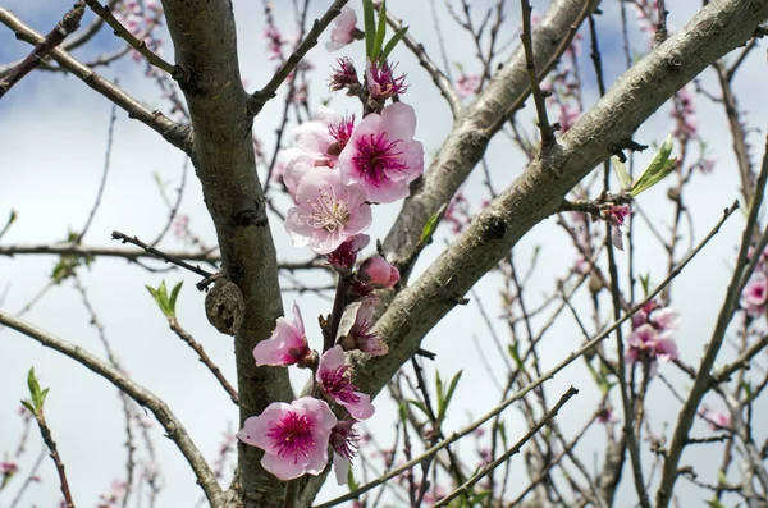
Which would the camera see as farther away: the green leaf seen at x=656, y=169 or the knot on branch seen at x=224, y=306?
the green leaf
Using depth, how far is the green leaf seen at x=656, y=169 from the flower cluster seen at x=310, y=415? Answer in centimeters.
21.3 cm
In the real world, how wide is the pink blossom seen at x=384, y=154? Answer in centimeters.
3.6 cm
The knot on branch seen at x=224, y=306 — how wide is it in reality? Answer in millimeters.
14 mm
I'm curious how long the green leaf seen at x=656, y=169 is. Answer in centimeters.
3.3 cm
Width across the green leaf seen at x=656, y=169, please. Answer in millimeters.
9 mm
